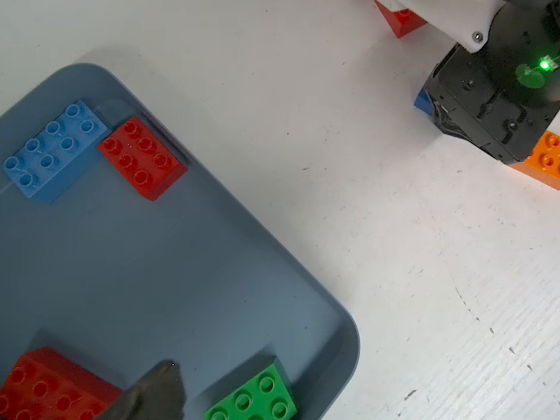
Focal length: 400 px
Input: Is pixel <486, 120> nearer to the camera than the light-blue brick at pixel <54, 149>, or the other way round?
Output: Pixel <486, 120>
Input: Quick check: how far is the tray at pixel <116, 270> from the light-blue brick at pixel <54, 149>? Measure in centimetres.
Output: 8.9 centimetres
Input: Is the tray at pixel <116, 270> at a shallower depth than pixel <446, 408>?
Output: Nope
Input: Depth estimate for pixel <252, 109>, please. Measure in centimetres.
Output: 32.4 centimetres
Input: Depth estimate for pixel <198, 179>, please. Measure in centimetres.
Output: 32.2 centimetres
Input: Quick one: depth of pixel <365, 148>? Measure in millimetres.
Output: 305 millimetres
